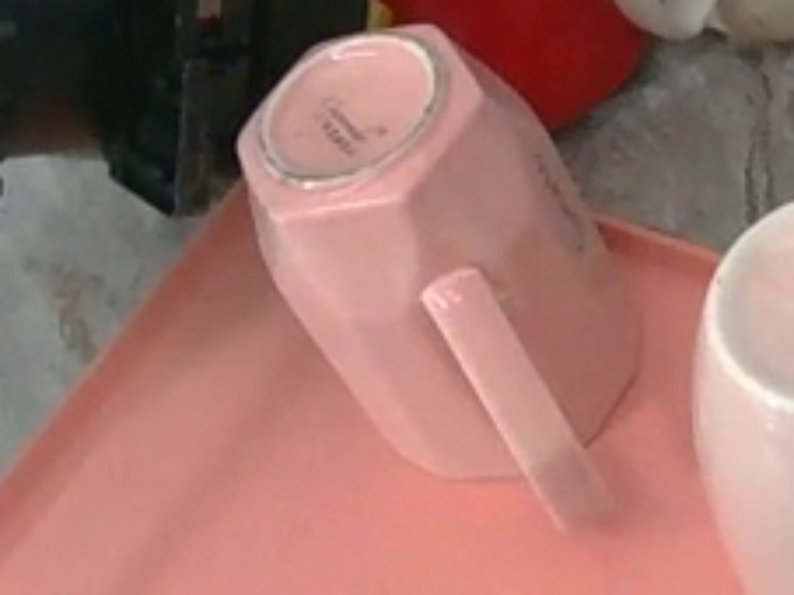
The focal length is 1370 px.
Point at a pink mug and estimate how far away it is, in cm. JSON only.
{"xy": [442, 267], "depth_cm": 31.9}
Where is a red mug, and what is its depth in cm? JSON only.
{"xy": [536, 15], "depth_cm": 40.8}
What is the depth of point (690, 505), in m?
0.36
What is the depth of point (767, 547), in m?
0.29
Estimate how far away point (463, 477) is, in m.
0.39
